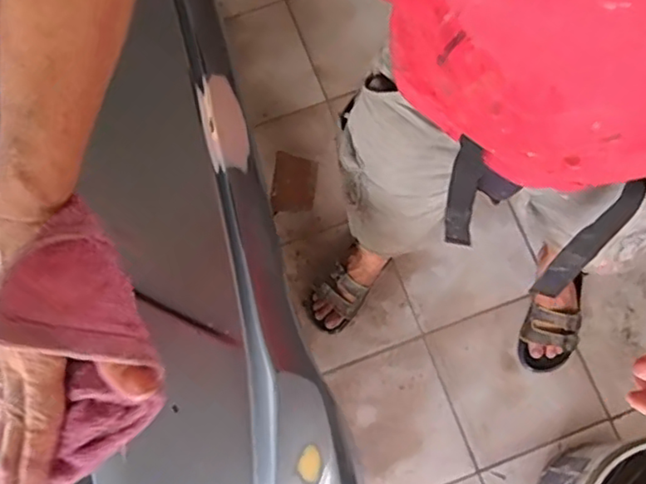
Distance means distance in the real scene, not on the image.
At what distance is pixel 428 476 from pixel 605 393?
40.7 cm

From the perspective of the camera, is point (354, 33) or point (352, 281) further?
point (354, 33)

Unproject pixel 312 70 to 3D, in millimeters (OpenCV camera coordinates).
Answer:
(-25, -409, 1505)

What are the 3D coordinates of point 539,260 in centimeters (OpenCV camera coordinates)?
(46.3, 3.9, 132.9)

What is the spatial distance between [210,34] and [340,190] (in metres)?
0.683

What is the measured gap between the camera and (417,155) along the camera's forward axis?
64.6cm

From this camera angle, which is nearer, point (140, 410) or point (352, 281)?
point (140, 410)

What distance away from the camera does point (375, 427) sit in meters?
1.296

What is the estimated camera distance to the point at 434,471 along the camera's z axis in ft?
4.146

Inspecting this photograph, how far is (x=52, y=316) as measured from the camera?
361 millimetres

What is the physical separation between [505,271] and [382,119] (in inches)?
31.65

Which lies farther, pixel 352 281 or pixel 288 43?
pixel 288 43

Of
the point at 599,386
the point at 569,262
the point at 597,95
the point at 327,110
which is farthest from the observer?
the point at 327,110

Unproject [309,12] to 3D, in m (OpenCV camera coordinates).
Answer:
(-0.032, -0.563, 1.551)

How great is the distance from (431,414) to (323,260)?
0.397 m

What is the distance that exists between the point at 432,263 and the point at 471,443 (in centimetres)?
38.4

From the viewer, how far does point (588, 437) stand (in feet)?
4.124

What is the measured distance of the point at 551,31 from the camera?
32.8 centimetres

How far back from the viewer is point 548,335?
129.1 centimetres

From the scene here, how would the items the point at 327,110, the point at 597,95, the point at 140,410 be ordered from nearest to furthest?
the point at 597,95 < the point at 140,410 < the point at 327,110

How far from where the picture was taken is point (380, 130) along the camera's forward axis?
0.651 meters

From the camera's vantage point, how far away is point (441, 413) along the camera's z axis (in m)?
1.291

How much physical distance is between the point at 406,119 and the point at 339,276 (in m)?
0.736
